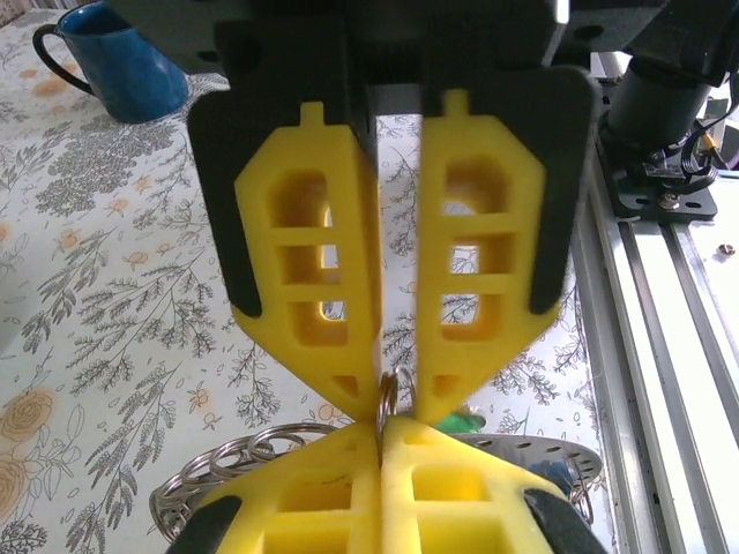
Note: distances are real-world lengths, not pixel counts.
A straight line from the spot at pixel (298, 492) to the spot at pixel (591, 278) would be 28.0 centimetres long.
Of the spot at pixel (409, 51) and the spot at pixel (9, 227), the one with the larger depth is the spot at pixel (9, 227).
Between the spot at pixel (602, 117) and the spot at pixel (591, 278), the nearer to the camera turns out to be the spot at pixel (591, 278).
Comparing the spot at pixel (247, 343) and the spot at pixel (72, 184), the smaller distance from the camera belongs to the spot at pixel (247, 343).
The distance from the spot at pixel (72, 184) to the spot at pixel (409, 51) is 40.1 centimetres.
